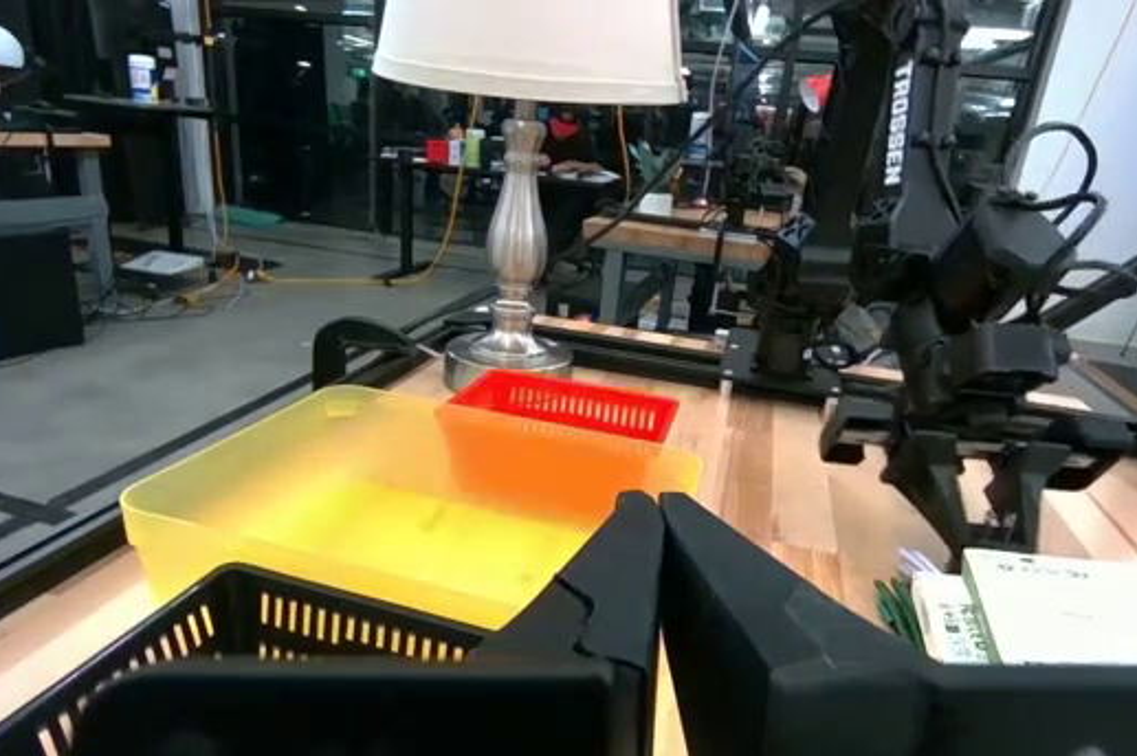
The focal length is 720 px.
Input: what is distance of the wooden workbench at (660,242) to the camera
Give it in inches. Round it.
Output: about 79 inches
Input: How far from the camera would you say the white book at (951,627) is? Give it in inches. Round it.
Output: about 13 inches
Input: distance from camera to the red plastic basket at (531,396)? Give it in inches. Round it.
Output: about 23 inches
